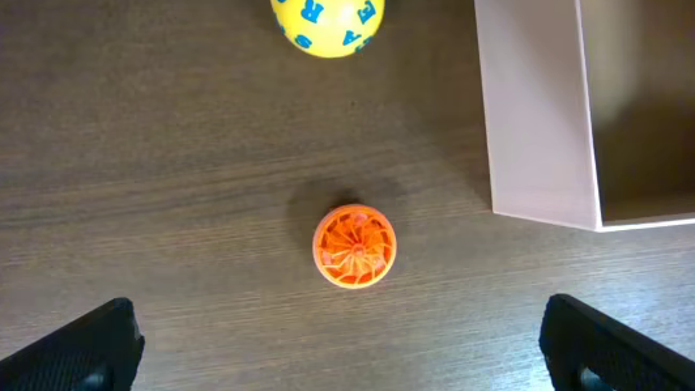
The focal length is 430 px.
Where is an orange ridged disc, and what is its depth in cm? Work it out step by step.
Position in the image: (353, 247)
Endpoints: (355, 204), (355, 288)
Size in the image = 288 - 204 = 84 px
Real size: about 5.1 cm
Distance from the camera = focal length * real size / size in the image = 430 * 5.1 / 84 = 26.1 cm
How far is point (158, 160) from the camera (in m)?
0.272
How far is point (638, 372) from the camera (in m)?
0.066
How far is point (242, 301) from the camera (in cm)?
27.6
